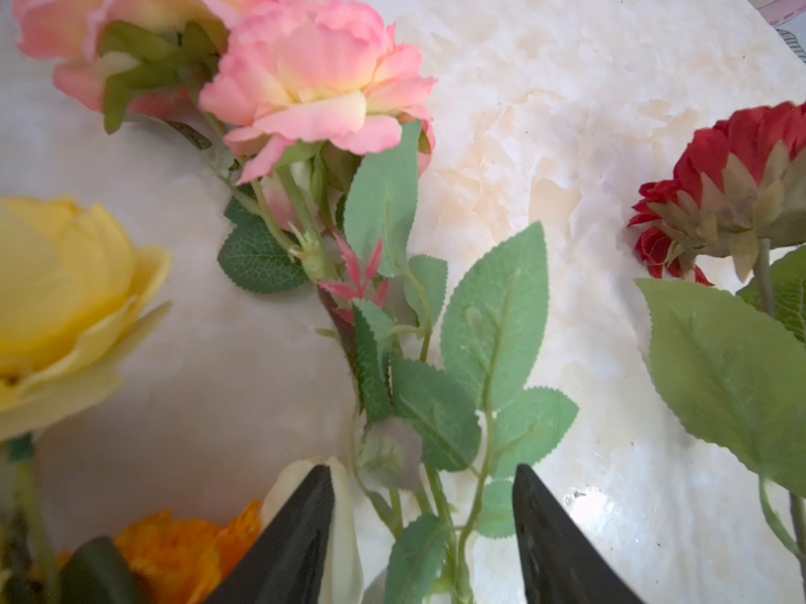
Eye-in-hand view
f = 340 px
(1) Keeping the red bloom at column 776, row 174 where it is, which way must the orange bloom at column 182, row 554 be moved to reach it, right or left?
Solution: right
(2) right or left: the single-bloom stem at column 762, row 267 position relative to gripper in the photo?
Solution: right
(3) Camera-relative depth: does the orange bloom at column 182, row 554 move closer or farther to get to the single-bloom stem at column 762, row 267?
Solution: farther
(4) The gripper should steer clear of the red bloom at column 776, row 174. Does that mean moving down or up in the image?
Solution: down
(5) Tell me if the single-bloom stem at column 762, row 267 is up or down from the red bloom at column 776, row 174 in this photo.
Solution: down
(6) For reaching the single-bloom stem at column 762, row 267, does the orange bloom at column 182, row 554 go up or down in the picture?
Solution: up
